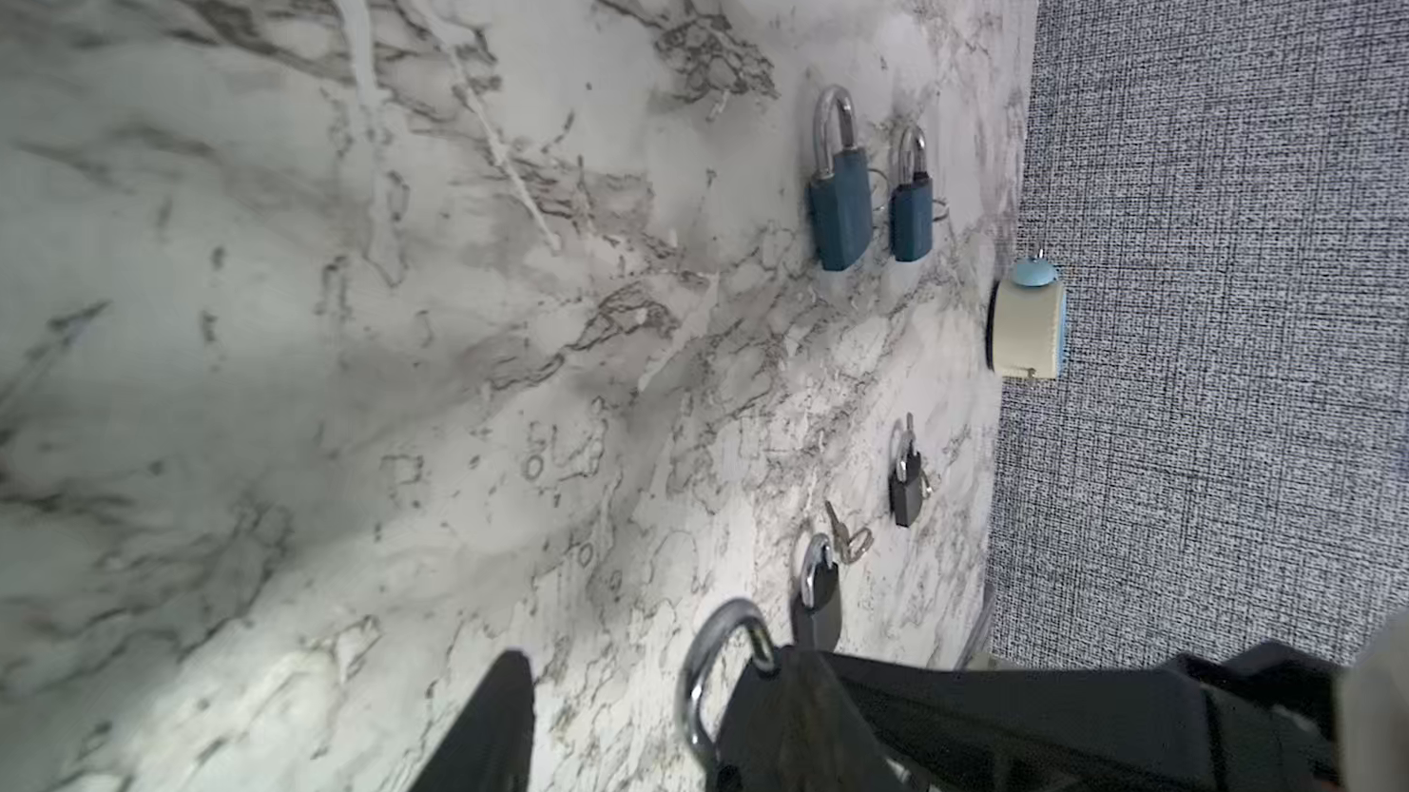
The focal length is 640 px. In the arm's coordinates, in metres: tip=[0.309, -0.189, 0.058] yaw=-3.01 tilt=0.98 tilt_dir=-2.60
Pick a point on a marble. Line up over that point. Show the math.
Marble: pixel (290, 339)
Going straight down, the gripper lands at: (434, 582)
Offset right in the picture ≈ -0.024 m
Offset up in the picture ≈ 0.048 m
Picture right, in the arm's axes = (cos(yaw), sin(yaw)) = (cos(-3.01), sin(-3.01)) = (-0.991, -0.131)
Picture up, in the arm's axes = (-sin(yaw), cos(yaw)) = (0.131, -0.991)
Move = offset right × picture right + offset up × picture up = -0.024 × (-0.991, -0.131) + 0.048 × (0.131, -0.991) = (0.030, -0.044) m
Target = tip + move = (0.309, -0.189) + (0.030, -0.044) = (0.339, -0.233) m
Distance to move = √(0.030² + (-0.044)²) = 0.053 m
Already lined up (within 0.02 m)? 0.053 ≥ 0.02, so no
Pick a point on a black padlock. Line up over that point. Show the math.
Black padlock: pixel (816, 608)
Going straight down, the gripper lands at: (434, 582)
Offset right in the picture ≈ 0.168 m
Offset up in the picture ≈ -0.079 m
Picture right, in the arm's axes = (cos(yaw), sin(yaw)) = (cos(-3.01), sin(-3.01)) = (-0.991, -0.131)
Picture up, in the arm's axes = (-sin(yaw), cos(yaw)) = (0.131, -0.991)
Move = offset right × picture right + offset up × picture up = 0.168 × (-0.991, -0.131) + (-0.079) × (0.131, -0.991) = (-0.177, 0.056) m
Target = tip + move = (0.309, -0.189) + (-0.177, 0.056) = (0.132, -0.133) m
Distance to move = √((-0.177)² + 0.056²) = 0.186 m
Already lined up (within 0.02 m)? 0.186 ≥ 0.02, so no
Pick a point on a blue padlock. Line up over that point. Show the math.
Blue padlock: pixel (841, 169)
Going straight down, the gripper lands at: (434, 582)
Offset right in the picture ≈ 0.172 m
Offset up in the picture ≈ 0.086 m
Picture right, in the arm's axes = (cos(yaw), sin(yaw)) = (cos(-3.01), sin(-3.01)) = (-0.991, -0.131)
Picture up, in the arm's axes = (-sin(yaw), cos(yaw)) = (0.131, -0.991)
Move = offset right × picture right + offset up × picture up = 0.172 × (-0.991, -0.131) + 0.086 × (0.131, -0.991) = (-0.159, -0.108) m
Target = tip + move = (0.309, -0.189) + (-0.159, -0.108) = (0.150, -0.297) m
Distance to move = √((-0.159)² + (-0.108)²) = 0.192 m
Already lined up (within 0.02 m)? 0.192 ≥ 0.02, so no
